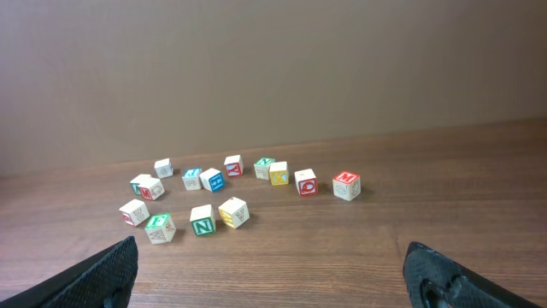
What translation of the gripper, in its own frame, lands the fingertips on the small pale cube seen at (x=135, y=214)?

Left 0.220 m; down 0.203 m; forward 0.290 m

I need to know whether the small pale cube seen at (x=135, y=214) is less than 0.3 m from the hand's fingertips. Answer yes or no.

No

